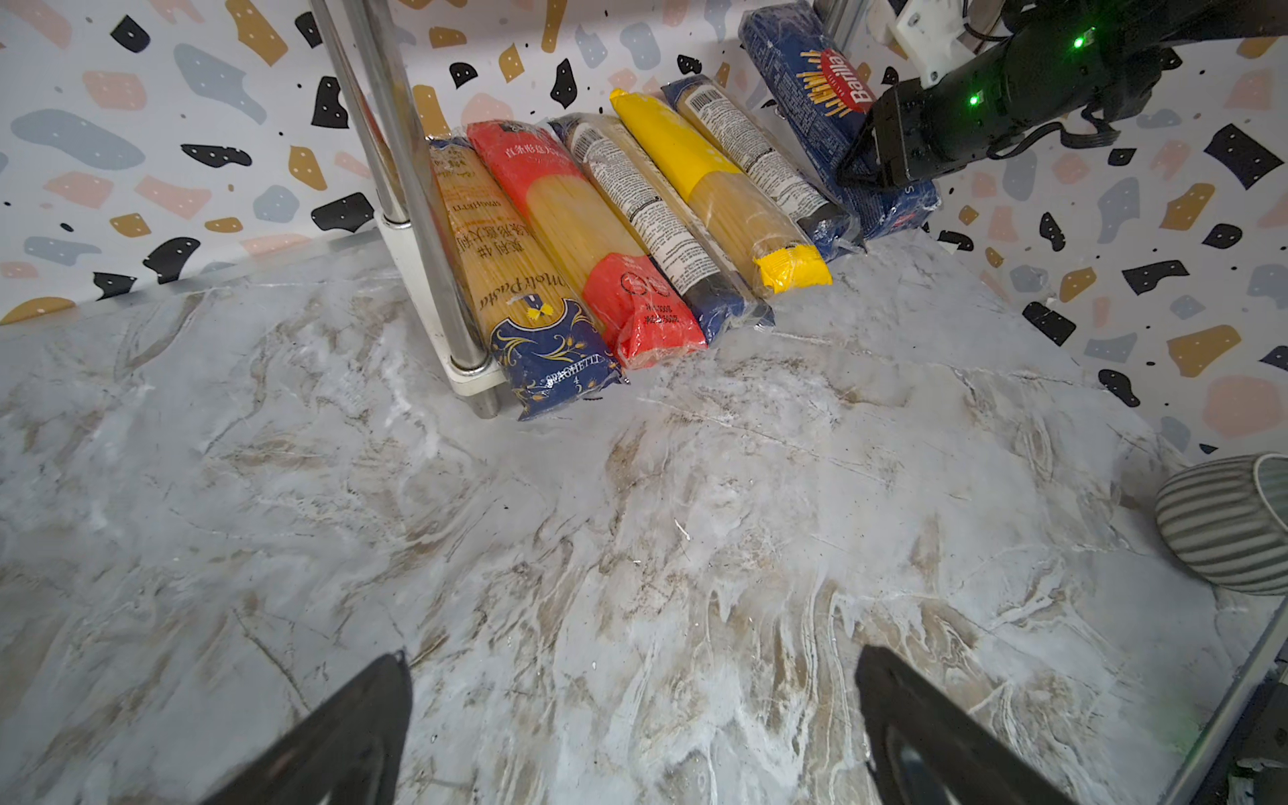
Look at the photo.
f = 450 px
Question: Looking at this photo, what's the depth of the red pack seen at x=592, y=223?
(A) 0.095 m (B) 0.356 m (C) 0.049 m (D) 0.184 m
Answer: B

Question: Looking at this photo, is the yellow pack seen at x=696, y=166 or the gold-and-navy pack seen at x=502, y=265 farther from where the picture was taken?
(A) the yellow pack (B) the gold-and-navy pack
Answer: A

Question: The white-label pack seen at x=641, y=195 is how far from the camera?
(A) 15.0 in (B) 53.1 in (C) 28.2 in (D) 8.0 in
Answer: A

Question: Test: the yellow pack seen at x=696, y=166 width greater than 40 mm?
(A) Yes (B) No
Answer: A

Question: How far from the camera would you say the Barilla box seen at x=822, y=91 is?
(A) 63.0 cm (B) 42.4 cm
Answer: B

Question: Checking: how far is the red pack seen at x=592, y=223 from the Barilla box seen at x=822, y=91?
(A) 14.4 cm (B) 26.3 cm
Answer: B

